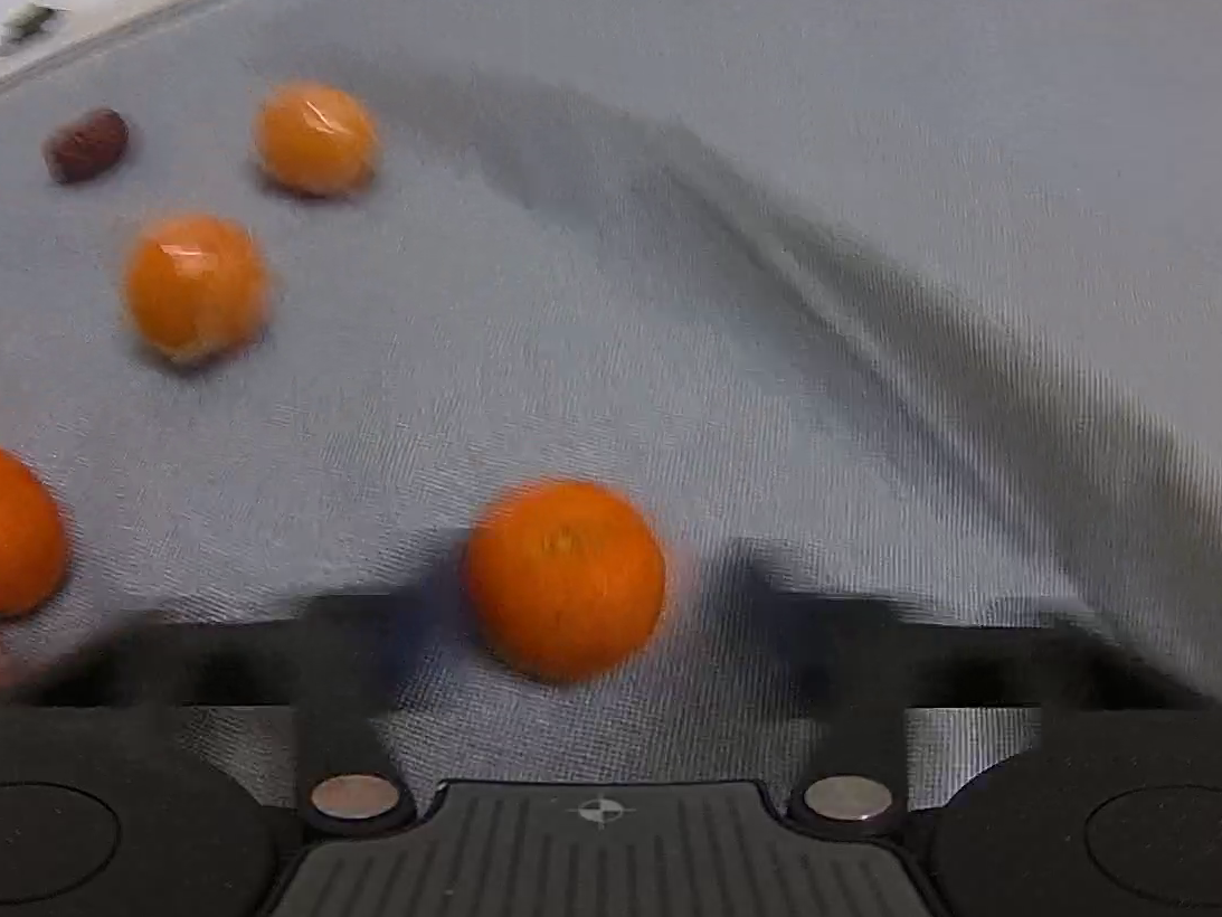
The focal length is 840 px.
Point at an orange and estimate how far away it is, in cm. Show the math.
Pixel: (565, 569)
Opposite edges: (530, 486), (604, 670)
Apparent size = √((604 - 530)² + (670 - 486)²) = 198 px
Real size ≈ 3.4 cm
Depth = focal length × real size / apparent size = 840 × 3.4 / 198 = 14.4 cm
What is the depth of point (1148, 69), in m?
0.359
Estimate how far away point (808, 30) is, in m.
0.328
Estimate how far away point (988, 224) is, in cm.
23.6
